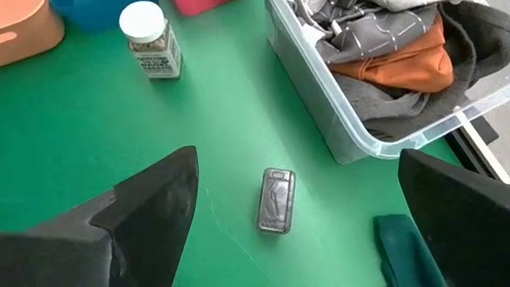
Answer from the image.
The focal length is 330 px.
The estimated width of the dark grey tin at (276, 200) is 3.2 cm.
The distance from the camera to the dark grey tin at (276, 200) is 31.0 cm.
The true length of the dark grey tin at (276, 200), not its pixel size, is 5.8 cm.
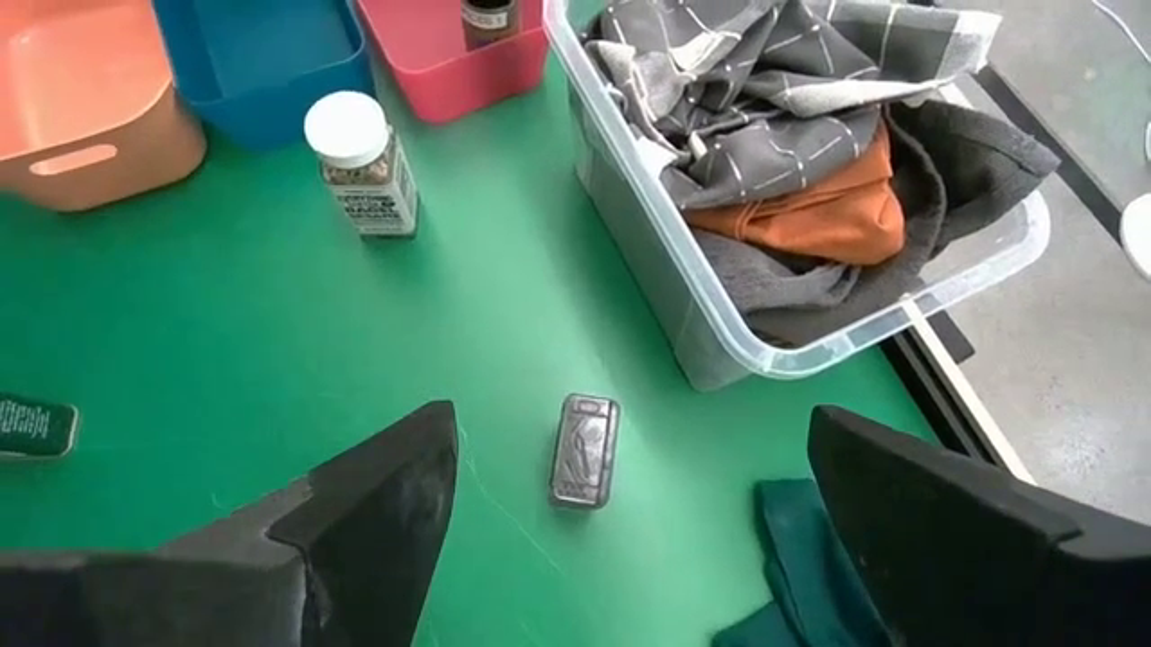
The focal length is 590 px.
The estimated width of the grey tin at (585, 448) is 3.1 cm.
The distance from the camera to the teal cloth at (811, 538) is 35.8 cm.
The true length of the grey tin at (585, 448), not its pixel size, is 5.9 cm.
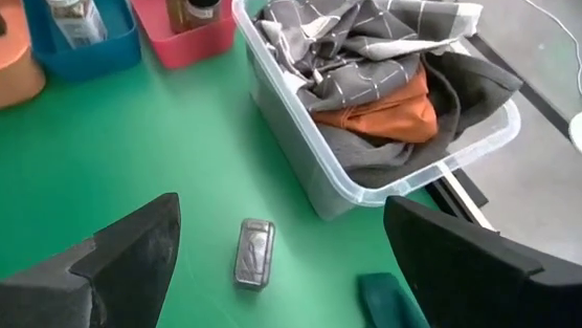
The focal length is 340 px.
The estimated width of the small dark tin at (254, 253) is 3.1 cm.
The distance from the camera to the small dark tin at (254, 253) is 30.1 cm.
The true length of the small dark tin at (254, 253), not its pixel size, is 6.0 cm.
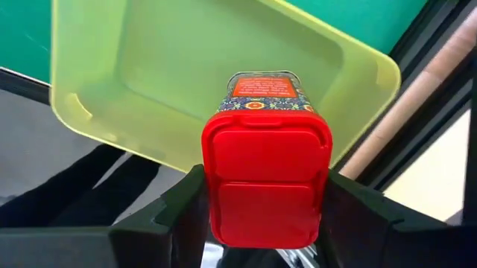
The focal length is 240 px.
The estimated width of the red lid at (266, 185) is 4.3 cm.
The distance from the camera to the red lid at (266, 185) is 9.0 cm.
